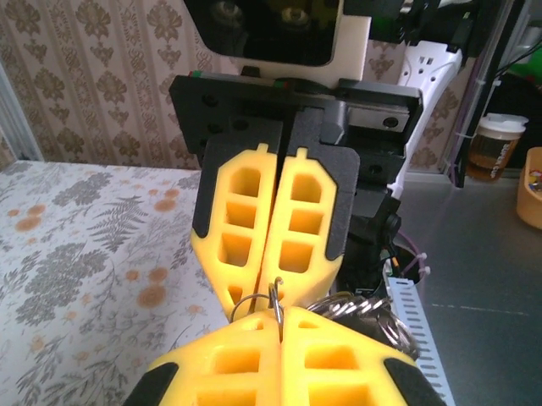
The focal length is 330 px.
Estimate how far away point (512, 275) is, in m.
0.522
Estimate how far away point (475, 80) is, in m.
0.635
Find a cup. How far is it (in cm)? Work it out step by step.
Location: (500, 131)
Edges: (482, 179), (506, 115)
Span in the image = √((506 − 482)² + (179 − 115)²) = 68 px
Actual span ≈ 14.0 cm
Distance from the camera = focal length × actual span / span in the image = 330 × 14.0 / 68 = 67.9 cm
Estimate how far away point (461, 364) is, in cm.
40.3
